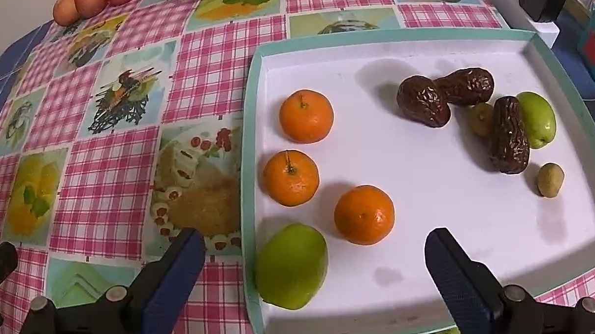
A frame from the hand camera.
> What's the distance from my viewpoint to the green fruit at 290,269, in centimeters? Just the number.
14.7
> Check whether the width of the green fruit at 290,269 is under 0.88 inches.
no
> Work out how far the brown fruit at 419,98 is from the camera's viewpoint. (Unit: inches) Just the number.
8.0
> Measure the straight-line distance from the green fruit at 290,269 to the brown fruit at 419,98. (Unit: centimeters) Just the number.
14.3
